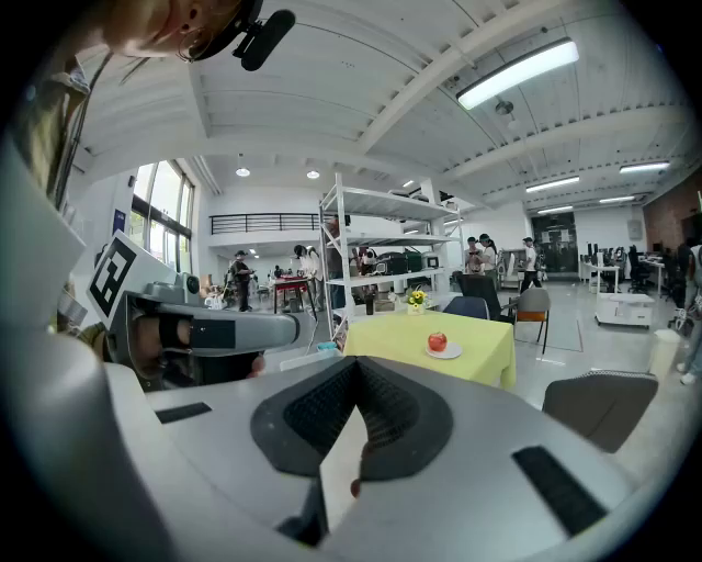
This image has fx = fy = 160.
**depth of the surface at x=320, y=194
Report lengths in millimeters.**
Relative to the camera, the surface at x=320, y=194 sits at a depth of 7640 mm.

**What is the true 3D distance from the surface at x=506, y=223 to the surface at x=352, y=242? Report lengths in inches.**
The straight-line distance between the surface at x=506, y=223 and the surface at x=352, y=242 is 225.2 in.

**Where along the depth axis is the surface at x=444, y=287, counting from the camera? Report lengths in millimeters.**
The depth of the surface at x=444, y=287 is 2736 mm.

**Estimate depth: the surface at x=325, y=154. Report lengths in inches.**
The distance from the camera to the surface at x=325, y=154 is 73.7 in.

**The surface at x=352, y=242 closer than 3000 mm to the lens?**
yes

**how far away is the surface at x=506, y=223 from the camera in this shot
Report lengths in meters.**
Looking through the camera, the surface at x=506, y=223 is about 4.219 m away.

